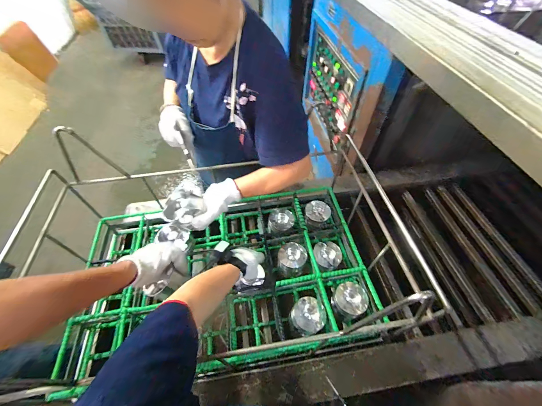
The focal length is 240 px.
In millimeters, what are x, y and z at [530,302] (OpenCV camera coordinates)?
(775, 299, 712)

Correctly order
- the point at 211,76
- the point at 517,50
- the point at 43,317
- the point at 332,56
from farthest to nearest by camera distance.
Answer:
the point at 332,56 > the point at 211,76 > the point at 517,50 > the point at 43,317

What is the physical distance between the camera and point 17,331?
32.5 cm

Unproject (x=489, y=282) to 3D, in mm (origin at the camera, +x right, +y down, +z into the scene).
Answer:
(721, 264, 788)

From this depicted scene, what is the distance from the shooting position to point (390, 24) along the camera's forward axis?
0.626 metres

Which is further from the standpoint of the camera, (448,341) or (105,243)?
(105,243)

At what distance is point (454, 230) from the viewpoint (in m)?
0.935

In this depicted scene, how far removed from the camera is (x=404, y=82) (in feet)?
2.733

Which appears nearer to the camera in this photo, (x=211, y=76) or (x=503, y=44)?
(x=503, y=44)

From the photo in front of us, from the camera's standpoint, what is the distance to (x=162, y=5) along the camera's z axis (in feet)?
1.509

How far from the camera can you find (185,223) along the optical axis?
569 mm

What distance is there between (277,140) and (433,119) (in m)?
0.704

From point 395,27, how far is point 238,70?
1.384 feet

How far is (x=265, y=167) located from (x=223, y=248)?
0.785ft

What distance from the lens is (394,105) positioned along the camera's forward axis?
2.963 ft

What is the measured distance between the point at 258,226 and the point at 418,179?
2.317ft

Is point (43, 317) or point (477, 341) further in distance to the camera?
point (477, 341)

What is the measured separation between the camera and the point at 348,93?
3.047ft

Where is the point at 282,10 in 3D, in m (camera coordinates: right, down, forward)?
(0.090, -1.495, 1.848)

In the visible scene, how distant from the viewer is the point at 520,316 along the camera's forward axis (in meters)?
0.679

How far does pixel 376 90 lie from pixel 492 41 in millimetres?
292

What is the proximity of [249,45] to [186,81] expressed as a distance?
213 millimetres

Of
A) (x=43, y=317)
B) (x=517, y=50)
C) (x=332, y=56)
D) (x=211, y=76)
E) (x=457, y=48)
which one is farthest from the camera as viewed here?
(x=332, y=56)
